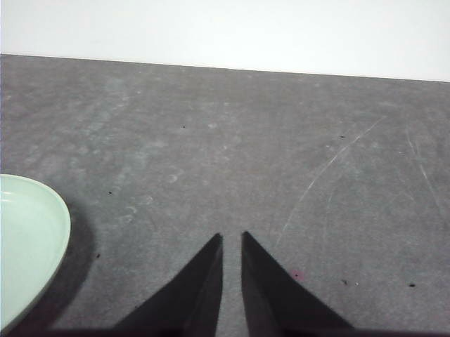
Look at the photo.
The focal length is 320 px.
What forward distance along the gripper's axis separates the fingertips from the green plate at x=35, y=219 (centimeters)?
Approx. 14.0 centimeters.
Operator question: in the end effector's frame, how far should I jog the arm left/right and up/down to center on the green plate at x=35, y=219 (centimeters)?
You'd move 17.2 centimeters to the left and 7.1 centimeters down.
